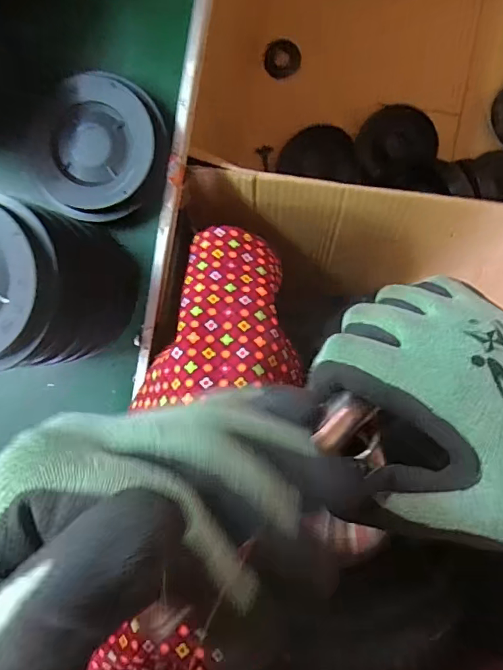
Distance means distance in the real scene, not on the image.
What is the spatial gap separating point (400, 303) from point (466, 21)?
75.8cm

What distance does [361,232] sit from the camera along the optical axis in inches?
18.55

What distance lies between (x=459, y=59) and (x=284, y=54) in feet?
0.95

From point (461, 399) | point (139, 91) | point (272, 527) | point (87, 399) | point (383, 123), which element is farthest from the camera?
point (383, 123)

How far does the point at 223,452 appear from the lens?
5.43 inches

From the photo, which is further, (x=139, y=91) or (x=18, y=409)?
(x=18, y=409)

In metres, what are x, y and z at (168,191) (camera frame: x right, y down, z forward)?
(-0.074, -0.128, 0.408)

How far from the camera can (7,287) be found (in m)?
0.30

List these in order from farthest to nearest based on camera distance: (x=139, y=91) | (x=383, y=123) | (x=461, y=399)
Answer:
1. (x=383, y=123)
2. (x=139, y=91)
3. (x=461, y=399)

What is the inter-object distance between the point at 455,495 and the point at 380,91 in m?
0.79

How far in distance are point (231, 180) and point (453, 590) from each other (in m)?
0.40

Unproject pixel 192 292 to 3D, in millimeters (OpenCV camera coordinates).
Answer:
(-44, -32, 339)

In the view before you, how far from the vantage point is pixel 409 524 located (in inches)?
6.58

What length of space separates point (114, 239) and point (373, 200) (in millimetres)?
240

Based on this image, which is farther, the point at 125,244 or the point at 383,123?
the point at 383,123

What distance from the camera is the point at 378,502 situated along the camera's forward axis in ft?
0.56

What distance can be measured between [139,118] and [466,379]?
33.7 centimetres

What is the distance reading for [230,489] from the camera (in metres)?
0.13

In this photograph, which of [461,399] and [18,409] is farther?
[18,409]

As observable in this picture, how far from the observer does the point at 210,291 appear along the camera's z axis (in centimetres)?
33.6

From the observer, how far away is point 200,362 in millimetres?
306

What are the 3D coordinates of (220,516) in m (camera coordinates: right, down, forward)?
(-0.009, 0.051, 0.129)

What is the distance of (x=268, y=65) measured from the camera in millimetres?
768
